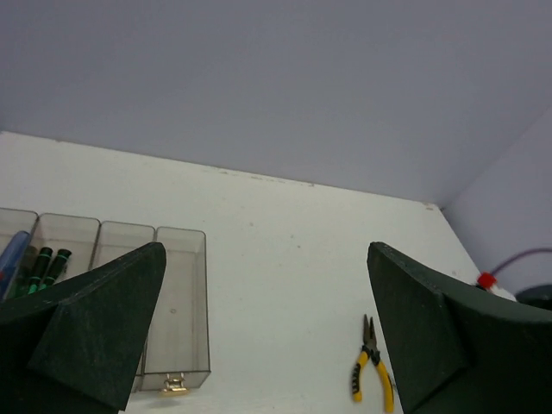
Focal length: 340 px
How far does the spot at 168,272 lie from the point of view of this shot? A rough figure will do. 21 inches
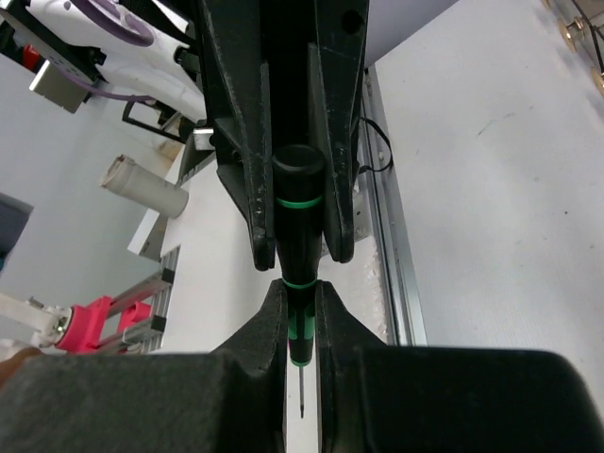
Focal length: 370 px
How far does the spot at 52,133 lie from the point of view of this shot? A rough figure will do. 81 inches
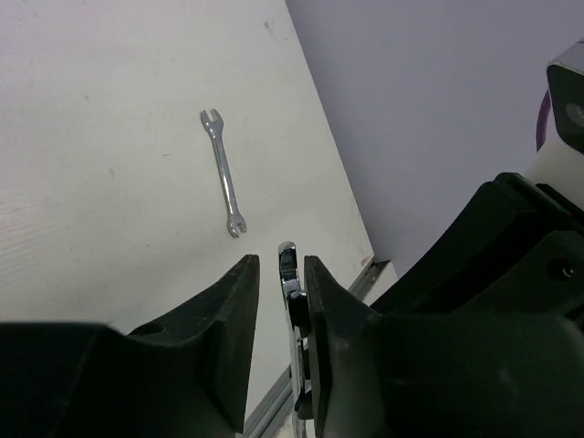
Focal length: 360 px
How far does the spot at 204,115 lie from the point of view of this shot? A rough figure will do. 16 inches
